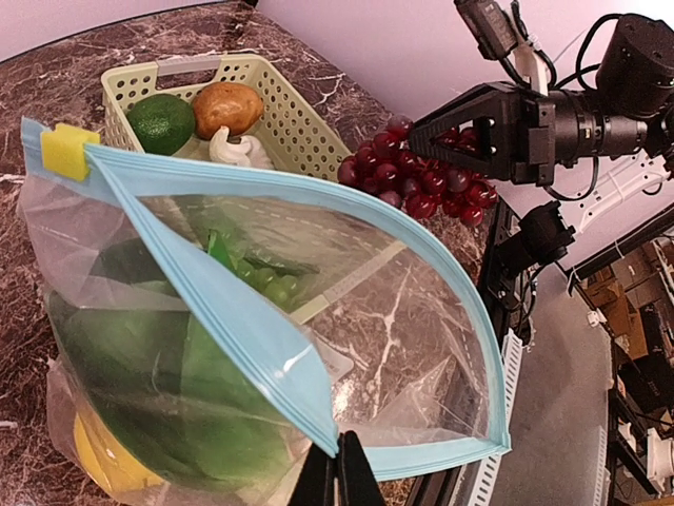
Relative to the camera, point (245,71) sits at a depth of 39.6cm.
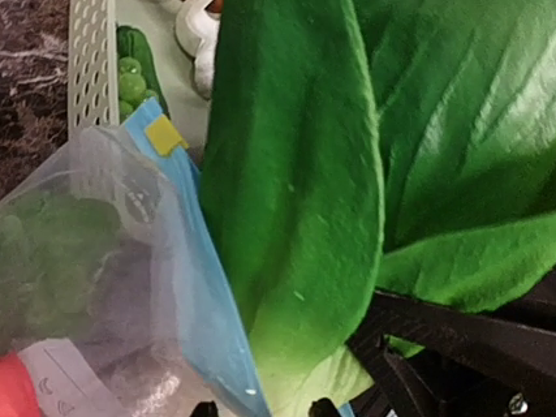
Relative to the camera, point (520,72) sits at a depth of 8.5cm.
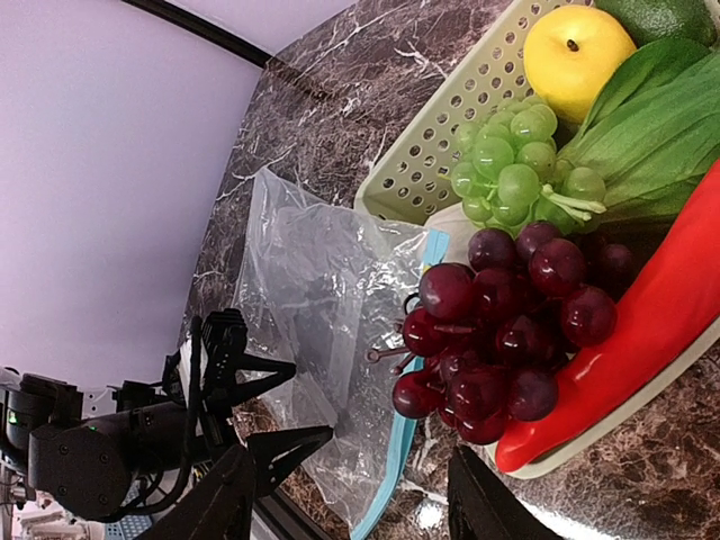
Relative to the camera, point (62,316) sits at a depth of 61.1cm.
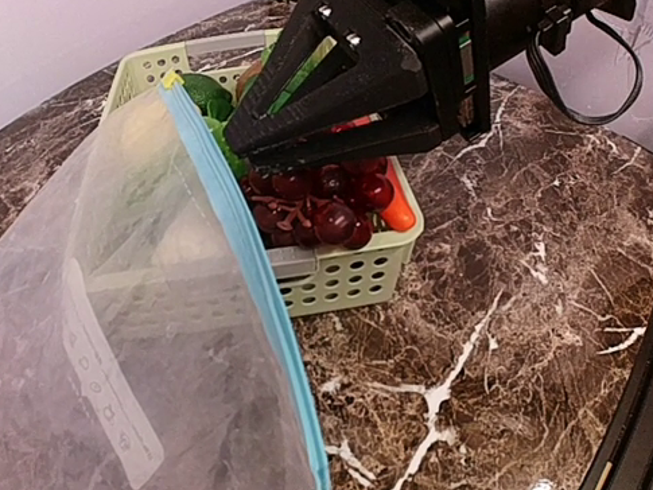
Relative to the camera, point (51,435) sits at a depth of 22.5cm.
